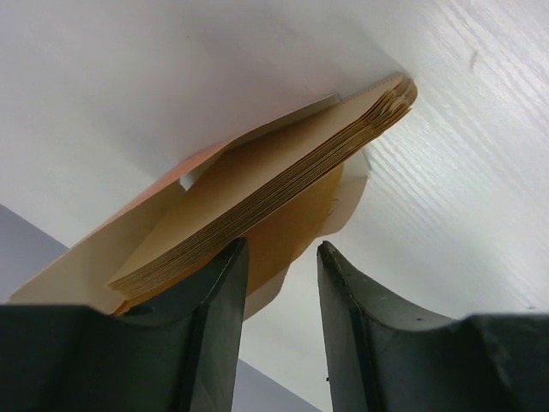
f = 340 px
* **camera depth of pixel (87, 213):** 30.5 centimeters
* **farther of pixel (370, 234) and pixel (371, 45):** pixel (370, 234)
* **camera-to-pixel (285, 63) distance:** 17.3 centimeters
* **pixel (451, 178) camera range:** 18.6 centimeters
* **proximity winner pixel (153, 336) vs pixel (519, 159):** pixel (153, 336)
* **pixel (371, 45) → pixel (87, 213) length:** 27.7 centimeters
